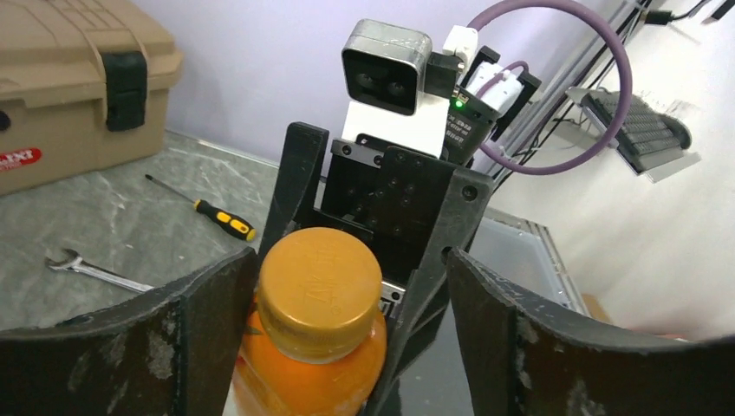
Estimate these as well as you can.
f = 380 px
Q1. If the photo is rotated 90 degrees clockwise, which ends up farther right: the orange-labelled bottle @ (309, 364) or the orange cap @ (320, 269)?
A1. The orange cap

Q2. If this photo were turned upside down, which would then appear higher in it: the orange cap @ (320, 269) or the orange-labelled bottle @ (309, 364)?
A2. The orange-labelled bottle

